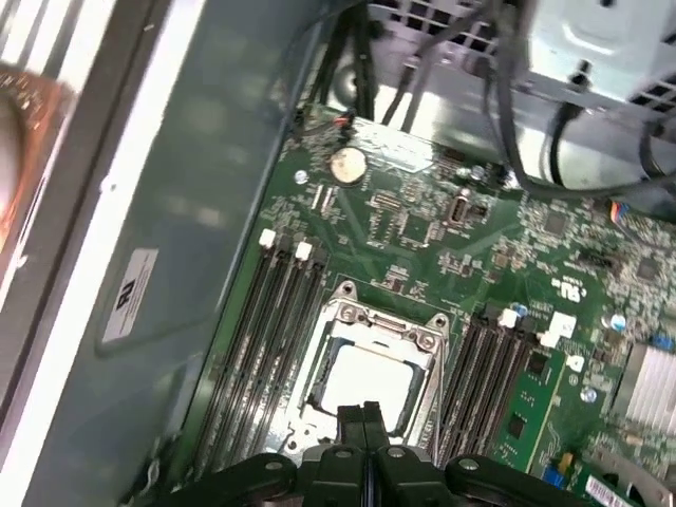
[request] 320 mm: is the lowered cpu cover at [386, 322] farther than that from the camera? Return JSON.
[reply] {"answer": false}
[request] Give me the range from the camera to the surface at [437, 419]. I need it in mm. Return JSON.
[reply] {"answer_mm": 233}
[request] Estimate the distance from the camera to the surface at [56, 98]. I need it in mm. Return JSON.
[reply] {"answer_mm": 260}
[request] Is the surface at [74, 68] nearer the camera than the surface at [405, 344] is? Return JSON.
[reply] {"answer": false}
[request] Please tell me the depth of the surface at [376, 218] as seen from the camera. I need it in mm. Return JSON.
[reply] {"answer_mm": 240}
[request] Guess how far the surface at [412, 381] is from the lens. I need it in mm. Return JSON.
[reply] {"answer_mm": 231}
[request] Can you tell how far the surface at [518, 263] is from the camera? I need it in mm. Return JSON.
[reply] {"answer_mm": 237}
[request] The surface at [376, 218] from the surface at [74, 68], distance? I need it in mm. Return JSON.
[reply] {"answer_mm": 217}
